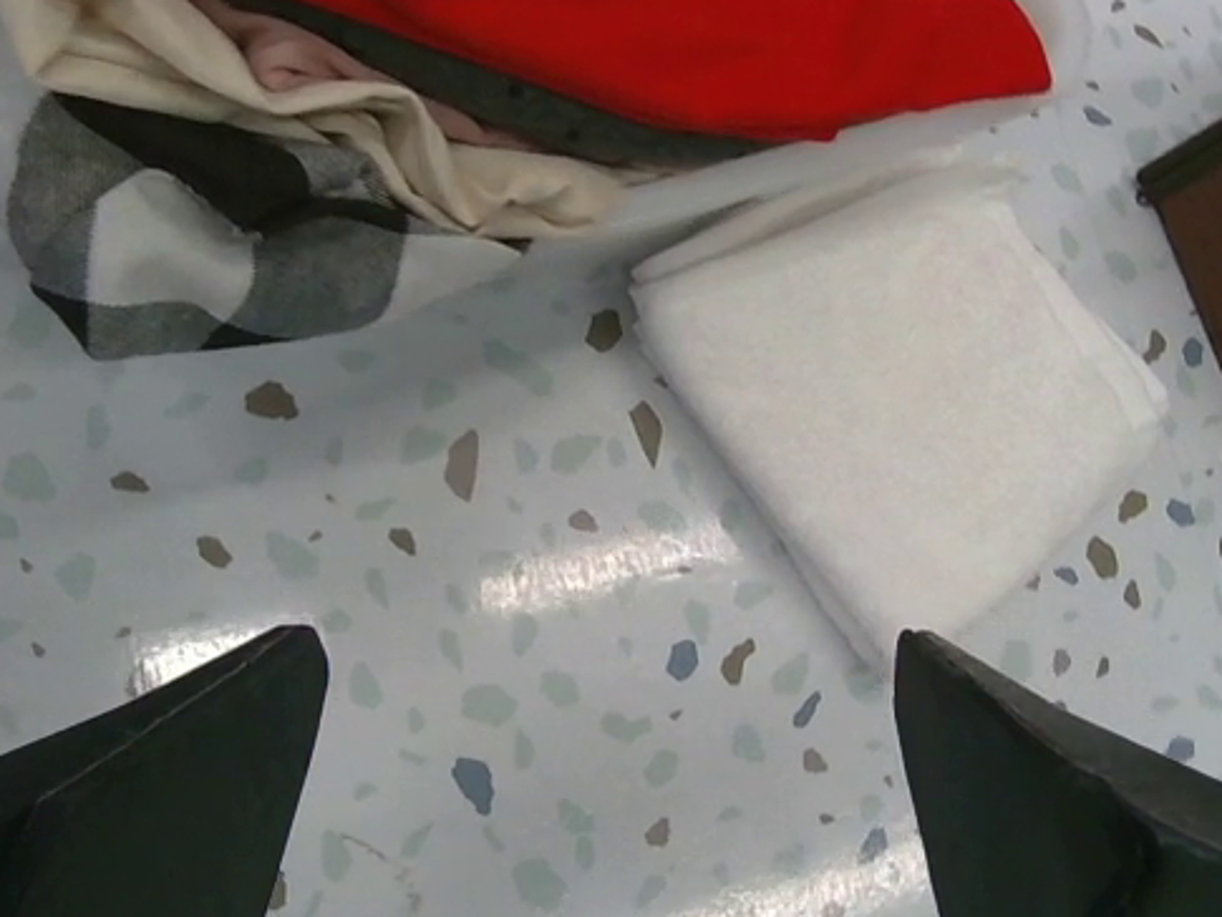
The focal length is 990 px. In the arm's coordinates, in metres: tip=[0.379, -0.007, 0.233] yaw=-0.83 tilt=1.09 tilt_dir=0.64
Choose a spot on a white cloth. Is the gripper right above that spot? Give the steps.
White cloth: at (885, 361)
Where the gripper would land: (503, 693)
Gap right in the picture ≈ 0.143 m
Gap up in the picture ≈ 0.130 m
Picture right, in the arm's axes = (cos(yaw), sin(yaw)) = (cos(-0.83), sin(-0.83)) = (0.675, -0.738)
Picture up, in the arm's axes = (-sin(yaw), cos(yaw)) = (0.738, 0.675)
Move = gap right × picture right + gap up × picture up = 0.143 × (0.675, -0.738) + 0.130 × (0.738, 0.675) = (0.192, -0.018) m
Target = tip + move = (0.379, -0.007) + (0.192, -0.018) = (0.571, -0.025) m
Distance to move = √(0.192² + (-0.018)²) = 0.193 m
Lined up (within 0.02 m)? 0.193 ≥ 0.02, so no
